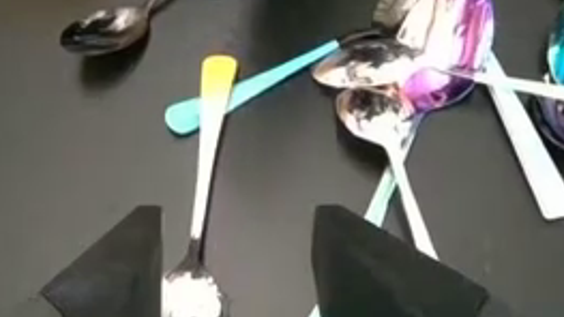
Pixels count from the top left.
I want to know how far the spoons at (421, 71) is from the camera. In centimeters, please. 34.0 centimeters
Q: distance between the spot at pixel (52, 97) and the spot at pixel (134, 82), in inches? 1.7 inches
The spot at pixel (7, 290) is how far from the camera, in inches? 12.1 inches
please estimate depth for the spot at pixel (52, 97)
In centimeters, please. 35.5 centimeters
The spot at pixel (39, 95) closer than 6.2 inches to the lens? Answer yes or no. no
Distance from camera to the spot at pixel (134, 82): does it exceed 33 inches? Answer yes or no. no
